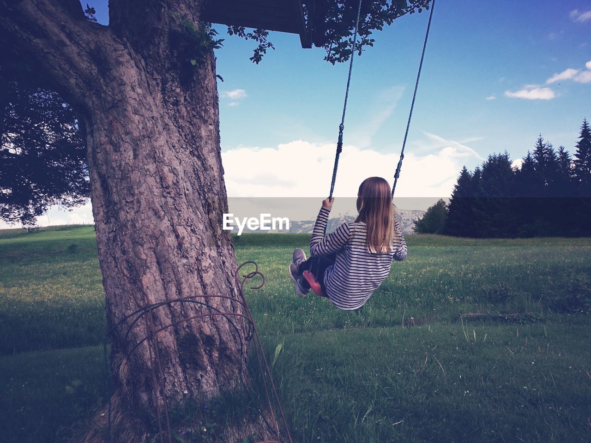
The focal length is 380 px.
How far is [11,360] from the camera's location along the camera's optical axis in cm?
629

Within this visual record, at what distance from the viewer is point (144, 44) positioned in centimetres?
374

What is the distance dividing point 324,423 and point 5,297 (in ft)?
41.5

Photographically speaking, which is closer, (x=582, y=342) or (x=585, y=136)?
(x=582, y=342)

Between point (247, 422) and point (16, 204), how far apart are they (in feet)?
55.6

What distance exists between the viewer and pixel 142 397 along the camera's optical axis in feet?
11.5

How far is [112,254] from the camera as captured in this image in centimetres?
353

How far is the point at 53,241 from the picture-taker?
28.9m

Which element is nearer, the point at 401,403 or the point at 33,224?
the point at 401,403

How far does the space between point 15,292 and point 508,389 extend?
14802mm

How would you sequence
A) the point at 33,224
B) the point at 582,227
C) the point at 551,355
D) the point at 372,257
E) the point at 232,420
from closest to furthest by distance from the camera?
the point at 232,420, the point at 372,257, the point at 551,355, the point at 33,224, the point at 582,227

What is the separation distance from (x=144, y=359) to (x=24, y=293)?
40.0ft

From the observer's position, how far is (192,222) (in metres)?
3.60

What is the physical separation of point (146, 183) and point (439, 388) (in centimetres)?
409

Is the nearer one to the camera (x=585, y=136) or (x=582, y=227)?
(x=582, y=227)

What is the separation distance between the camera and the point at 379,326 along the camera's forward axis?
25.3 feet

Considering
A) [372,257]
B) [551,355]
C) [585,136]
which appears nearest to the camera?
[372,257]

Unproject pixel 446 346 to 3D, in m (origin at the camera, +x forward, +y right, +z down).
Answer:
(6.02, 2.42, 2.00)

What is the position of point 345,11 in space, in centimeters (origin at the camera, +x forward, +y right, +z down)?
(621, 83, -347)

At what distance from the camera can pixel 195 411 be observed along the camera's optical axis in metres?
3.40

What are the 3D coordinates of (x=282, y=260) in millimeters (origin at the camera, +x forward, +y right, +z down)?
(18781, -634, 1947)

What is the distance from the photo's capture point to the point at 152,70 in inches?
147

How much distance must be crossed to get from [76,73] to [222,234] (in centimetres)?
205
